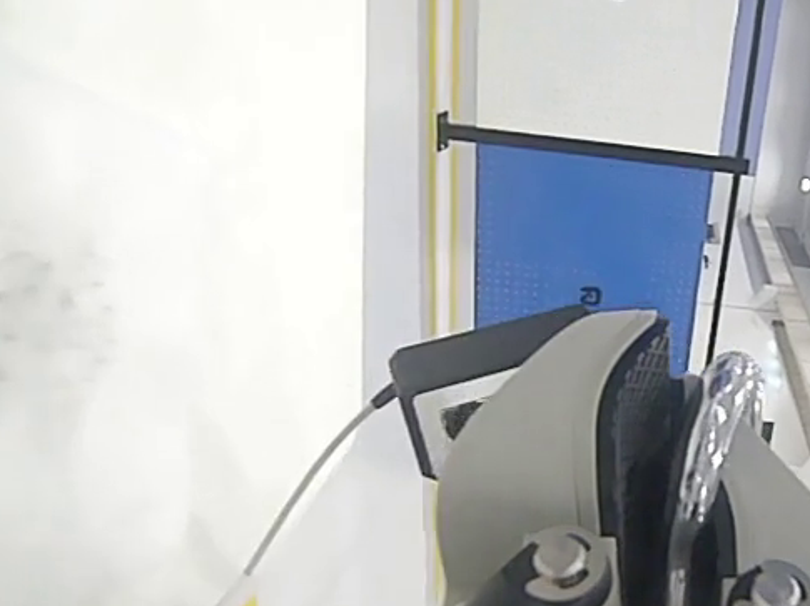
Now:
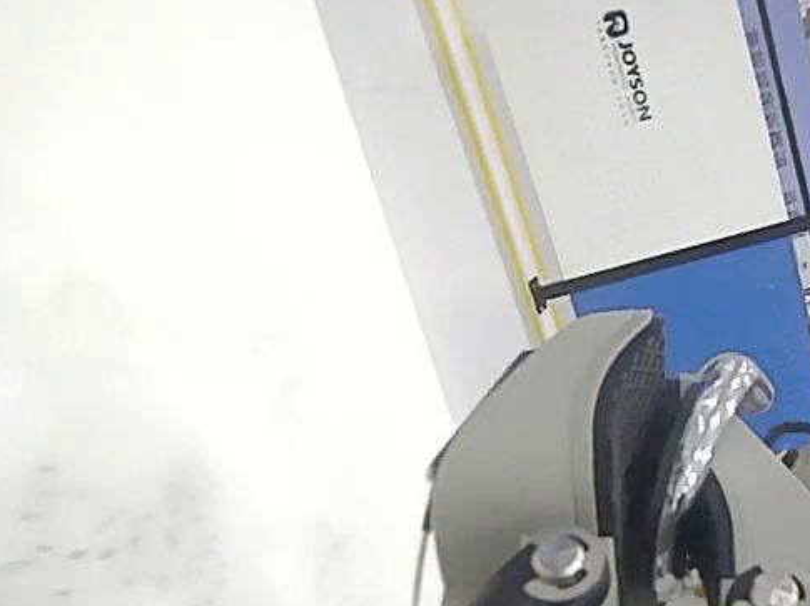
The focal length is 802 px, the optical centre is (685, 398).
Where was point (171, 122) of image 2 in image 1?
out of view
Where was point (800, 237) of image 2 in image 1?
[722, 176]
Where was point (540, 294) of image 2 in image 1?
[445, 131]
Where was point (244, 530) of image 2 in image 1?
[140, 310]
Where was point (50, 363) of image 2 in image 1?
out of view
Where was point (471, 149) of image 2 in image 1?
out of view
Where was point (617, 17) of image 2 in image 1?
out of view
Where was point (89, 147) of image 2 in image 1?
out of view
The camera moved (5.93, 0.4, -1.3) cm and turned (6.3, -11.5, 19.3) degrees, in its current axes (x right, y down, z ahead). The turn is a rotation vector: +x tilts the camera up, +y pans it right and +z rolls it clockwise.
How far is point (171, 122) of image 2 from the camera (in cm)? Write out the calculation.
In image 1: out of view, so can't triangulate
Depth by eye: about 39.1 cm
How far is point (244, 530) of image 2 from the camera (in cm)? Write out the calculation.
In image 1: (140, 310)
Lens distortion: too large to triangulate
Depth by eye: about 38.6 cm
